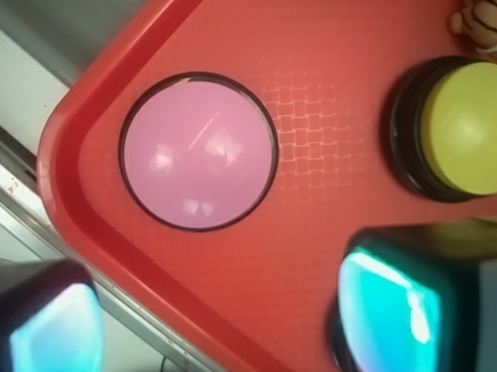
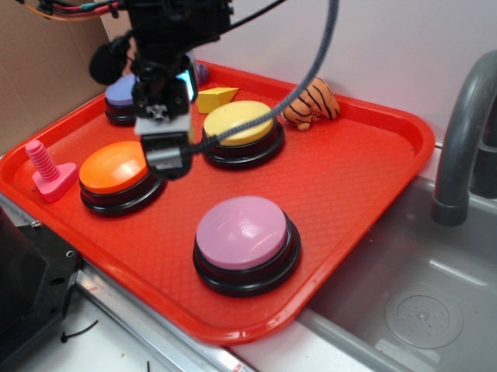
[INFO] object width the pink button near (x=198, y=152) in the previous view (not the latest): 2.9 inches
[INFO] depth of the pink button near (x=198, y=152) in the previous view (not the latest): 5.9 inches
